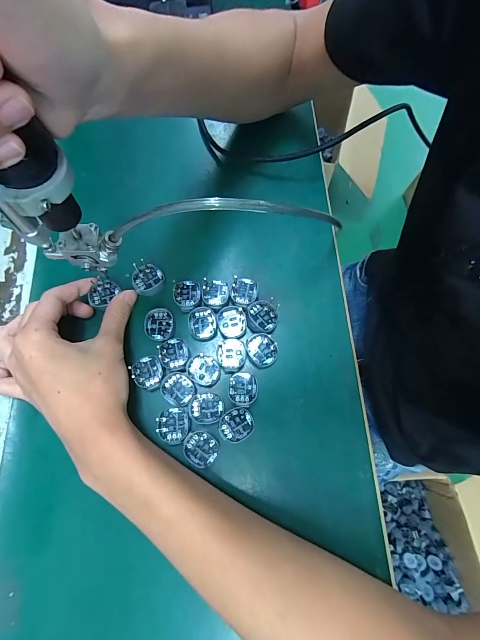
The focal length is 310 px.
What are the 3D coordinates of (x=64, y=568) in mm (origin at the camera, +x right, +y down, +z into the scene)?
(-131, 185, 223)

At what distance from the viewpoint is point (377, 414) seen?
1.393ft

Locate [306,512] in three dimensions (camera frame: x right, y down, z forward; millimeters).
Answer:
(51, 149, 237)

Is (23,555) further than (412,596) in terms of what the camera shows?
No

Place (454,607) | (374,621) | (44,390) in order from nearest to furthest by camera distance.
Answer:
(374,621)
(44,390)
(454,607)

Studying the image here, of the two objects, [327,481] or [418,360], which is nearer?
[327,481]

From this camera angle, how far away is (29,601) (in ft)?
0.70

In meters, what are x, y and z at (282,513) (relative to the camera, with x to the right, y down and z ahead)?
(0.033, 0.150, 0.236)

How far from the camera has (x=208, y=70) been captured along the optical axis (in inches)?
7.80

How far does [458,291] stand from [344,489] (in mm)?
178

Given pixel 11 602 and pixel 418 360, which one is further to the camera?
pixel 418 360

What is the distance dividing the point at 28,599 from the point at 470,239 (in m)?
0.41

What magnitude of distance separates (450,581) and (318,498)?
0.74m

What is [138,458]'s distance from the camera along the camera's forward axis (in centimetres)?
19.7

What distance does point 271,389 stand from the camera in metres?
0.26

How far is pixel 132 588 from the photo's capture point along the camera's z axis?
0.23m

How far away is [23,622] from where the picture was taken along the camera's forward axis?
8.23 inches

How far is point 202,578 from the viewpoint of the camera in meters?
0.18

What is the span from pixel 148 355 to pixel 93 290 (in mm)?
80

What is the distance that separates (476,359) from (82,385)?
298mm

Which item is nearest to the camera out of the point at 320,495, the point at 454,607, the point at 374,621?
the point at 374,621

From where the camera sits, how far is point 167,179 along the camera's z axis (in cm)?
33.8

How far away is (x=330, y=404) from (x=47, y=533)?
24.2cm
